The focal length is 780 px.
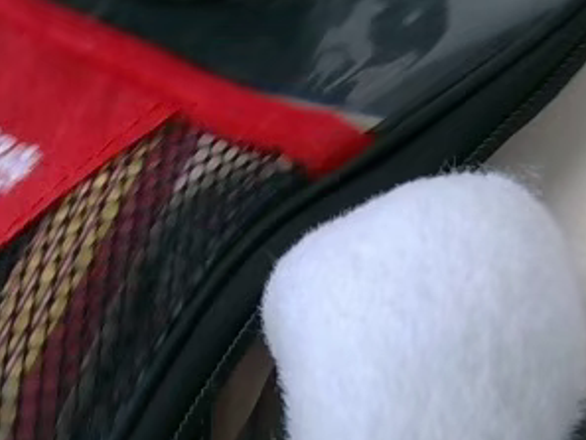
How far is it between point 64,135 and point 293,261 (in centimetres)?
10.0

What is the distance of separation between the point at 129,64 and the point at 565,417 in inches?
4.75

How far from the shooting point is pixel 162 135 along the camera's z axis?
150mm

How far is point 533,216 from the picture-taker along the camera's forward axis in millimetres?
71

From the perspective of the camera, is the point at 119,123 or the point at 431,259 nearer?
the point at 431,259

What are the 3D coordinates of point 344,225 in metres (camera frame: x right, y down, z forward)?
(0.005, 0.001, 0.074)

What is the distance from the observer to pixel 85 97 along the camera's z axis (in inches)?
6.44

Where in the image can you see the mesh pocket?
[44, 352]

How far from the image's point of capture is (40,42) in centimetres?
17.7

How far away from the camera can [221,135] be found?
14.5cm

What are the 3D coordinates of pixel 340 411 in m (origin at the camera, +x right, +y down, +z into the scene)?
(0.004, 0.016, 0.063)

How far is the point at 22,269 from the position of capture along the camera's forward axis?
0.497 ft

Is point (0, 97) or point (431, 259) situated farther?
point (0, 97)

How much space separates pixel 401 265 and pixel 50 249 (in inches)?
3.99

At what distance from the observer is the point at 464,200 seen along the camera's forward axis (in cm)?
7.0

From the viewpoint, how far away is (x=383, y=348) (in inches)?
2.45
